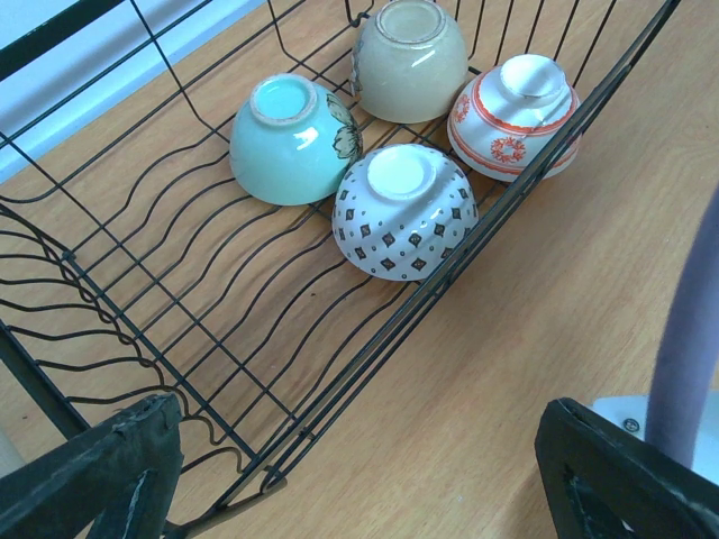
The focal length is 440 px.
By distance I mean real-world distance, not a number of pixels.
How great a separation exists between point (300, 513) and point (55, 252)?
0.309 meters

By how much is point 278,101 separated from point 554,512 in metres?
0.332

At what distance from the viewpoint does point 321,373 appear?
33.5cm

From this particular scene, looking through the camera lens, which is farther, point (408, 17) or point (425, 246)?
point (408, 17)

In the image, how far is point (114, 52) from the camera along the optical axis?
46.7 centimetres

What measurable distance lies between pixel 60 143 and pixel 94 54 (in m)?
0.100

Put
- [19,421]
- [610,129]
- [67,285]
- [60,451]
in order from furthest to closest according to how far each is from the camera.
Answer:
[610,129] → [67,285] → [19,421] → [60,451]

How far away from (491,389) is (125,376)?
0.925ft

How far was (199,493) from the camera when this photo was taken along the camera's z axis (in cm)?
30.6

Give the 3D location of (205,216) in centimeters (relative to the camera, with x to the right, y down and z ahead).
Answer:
(-13.8, -4.6, 40.0)

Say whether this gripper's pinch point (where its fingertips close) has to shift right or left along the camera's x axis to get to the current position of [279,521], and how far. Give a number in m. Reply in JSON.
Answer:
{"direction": "left", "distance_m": 0.053}

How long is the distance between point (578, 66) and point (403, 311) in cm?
39.9

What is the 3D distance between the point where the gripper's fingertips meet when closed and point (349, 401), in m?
0.239

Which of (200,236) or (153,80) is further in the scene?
(153,80)

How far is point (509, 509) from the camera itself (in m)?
0.291

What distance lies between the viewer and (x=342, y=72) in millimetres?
465

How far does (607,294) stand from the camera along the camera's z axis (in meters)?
0.349

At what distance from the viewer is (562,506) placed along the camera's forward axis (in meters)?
0.084

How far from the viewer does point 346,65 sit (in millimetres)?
469

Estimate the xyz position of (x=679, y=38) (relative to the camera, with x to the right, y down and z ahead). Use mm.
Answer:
(342, -241, 462)

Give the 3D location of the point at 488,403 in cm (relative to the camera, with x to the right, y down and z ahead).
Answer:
(9.6, 10.1, 32.0)

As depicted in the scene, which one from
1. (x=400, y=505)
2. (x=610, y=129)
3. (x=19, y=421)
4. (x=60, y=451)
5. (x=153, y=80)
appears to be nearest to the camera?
(x=60, y=451)

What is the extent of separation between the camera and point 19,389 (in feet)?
1.131

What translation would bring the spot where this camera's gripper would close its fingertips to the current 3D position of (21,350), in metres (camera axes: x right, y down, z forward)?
(-0.160, 0.007, 0.112)

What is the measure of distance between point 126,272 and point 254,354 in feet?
0.456

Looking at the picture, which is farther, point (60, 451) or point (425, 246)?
point (425, 246)

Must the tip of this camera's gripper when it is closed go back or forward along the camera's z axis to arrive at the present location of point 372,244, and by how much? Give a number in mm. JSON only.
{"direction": "forward", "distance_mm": 220}
